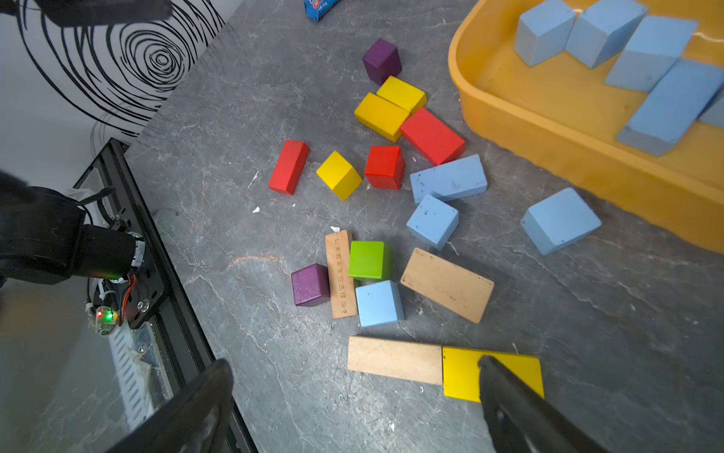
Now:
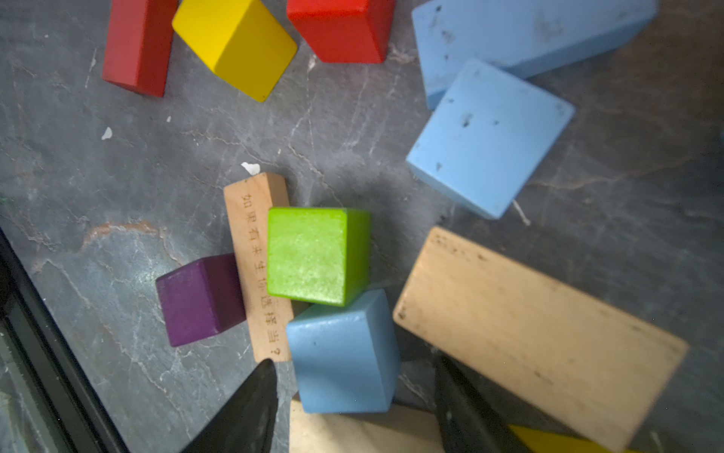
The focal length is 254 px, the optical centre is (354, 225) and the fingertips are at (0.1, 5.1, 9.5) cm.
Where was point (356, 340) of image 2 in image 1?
[386, 291]
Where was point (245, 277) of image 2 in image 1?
[332, 276]
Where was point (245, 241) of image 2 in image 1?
[333, 259]
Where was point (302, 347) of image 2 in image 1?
[362, 296]
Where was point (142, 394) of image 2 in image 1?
[249, 356]
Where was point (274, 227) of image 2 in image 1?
[353, 248]
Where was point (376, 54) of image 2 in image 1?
[396, 186]
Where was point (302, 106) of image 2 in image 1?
[362, 203]
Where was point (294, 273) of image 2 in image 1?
[360, 266]
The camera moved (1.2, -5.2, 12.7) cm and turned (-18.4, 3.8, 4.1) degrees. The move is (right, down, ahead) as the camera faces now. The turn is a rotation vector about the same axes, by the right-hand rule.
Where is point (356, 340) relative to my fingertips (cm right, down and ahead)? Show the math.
In image 1: (386, 291)
Lens distortion: small
With the camera's turn undone = (386, 291) rotated by (18.4, -3.8, -4.1) degrees = (370, 206)
Shift in y = 206 − 340 = -134 px
Pixels from centre = 206 − 225 = -19 px
Depth = (focal length × move down − pixels from centre × move ahead) ÷ shift = (254 × (-5.2) − (-19) × 12.7) ÷ (-134) = (-1320.8 − (-241.3)) ÷ (-134) = -1079.5 ÷ (-134) = 8.1 cm
Right of the camera ≈ 0.1 cm
Down from the camera ≈ 3.4 cm
Offset = (right, down, depth) − fingertips = (0.1, 3.4, 8.1) − (0.1, 5.1, 9.5) = (0.0, -1.7, -1.4) cm
Between the fingers? no
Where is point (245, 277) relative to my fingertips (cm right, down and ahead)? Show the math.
In image 1: (332, 276)
Lens distortion: small
With the camera's turn undone = (332, 276) rotated by (18.4, -3.8, -4.1) degrees = (316, 196)
Shift in y = 196 − 277 = -81 px
Pixels from centre = 196 − 225 = -29 px
Depth = (focal length × move down − pixels from centre × move ahead) ÷ shift = (254 × (-5.2) − (-29) × 12.7) ÷ (-81) = (-1320.8 − (-368.3)) ÷ (-81) = -952.5 ÷ (-81) = 11.8 cm
Right of the camera = (x − centre x) × depth ÷ focal length = (245 − 354) × 11.8 ÷ 254 = -5.1 cm
Down from the camera = (y − centre y) × depth ÷ focal length = (277 − 225) × 11.8 ÷ 254 = 2.4 cm
Offset = (right, down, depth) − fingertips = (-5.1, 2.4, 11.8) − (0.1, 5.1, 9.5) = (-5.2, -2.7, 2.3) cm
Between the fingers? no
